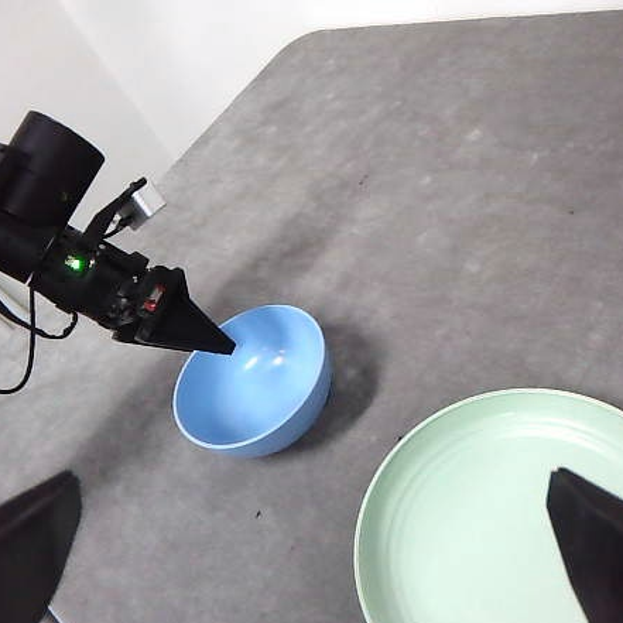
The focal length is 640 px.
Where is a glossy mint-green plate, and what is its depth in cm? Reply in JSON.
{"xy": [466, 596], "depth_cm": 37.8}
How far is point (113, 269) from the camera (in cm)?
45.5
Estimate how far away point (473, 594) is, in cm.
37.8
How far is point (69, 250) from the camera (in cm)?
44.2
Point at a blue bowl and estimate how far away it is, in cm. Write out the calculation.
Pixel: (243, 403)
Edges: (196, 442), (318, 325)
Size in the image = sqrt((318 - 196)^2 + (442 - 325)^2) = 169 px
Physical size: about 13.1 cm
Depth = focal length * physical size / size in the image = 640 * 13.1 / 169 = 49.6 cm
